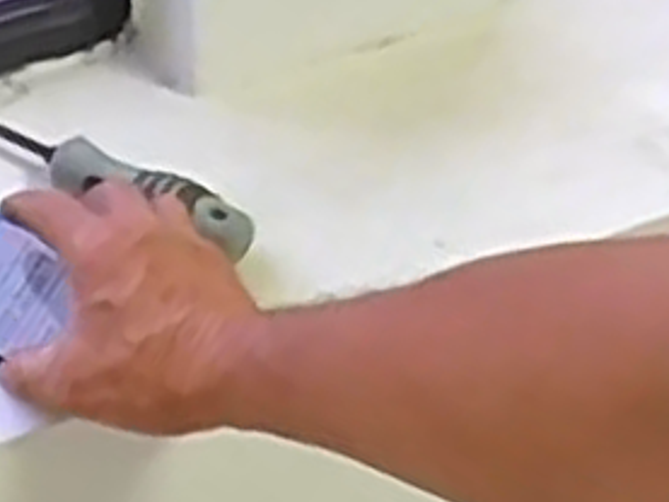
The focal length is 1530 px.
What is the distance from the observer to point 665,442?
0.410 metres

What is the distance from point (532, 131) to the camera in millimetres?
828

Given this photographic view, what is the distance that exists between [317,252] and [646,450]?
367 mm

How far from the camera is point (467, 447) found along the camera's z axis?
1.544ft

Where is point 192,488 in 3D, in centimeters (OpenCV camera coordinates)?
(-7.5, 12.7, 81.2)

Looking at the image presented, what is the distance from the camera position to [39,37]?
0.843 m

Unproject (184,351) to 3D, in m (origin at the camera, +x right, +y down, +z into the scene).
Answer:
(-0.058, 0.039, 0.591)

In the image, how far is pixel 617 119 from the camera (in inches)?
33.11

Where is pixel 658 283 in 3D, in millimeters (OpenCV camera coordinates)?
(85, 9, 432)

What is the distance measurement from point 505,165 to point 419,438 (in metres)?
0.348

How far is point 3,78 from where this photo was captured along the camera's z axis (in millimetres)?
838

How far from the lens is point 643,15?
88.5 centimetres

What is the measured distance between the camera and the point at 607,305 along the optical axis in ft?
1.447

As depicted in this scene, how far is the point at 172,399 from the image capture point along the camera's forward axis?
0.599 m
